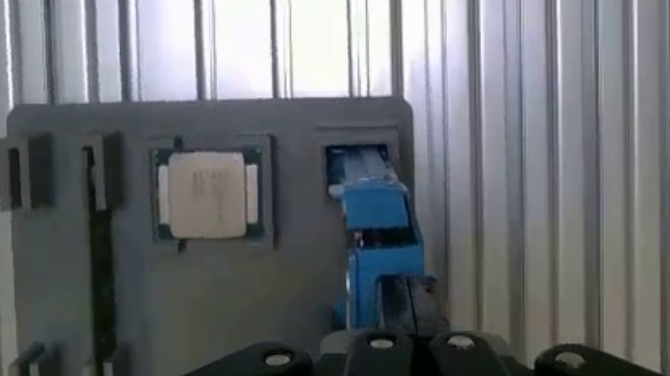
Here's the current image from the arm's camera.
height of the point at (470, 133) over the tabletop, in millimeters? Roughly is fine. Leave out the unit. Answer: 0
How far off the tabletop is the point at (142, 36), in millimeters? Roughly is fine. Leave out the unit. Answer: 0
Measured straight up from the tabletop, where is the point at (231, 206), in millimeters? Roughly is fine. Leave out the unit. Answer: 20
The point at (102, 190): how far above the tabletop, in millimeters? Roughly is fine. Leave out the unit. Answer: 27
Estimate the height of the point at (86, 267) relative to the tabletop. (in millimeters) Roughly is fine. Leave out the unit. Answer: 22
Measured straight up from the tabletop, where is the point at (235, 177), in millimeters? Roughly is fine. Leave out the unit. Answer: 20
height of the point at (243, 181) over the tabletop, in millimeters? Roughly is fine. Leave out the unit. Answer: 20
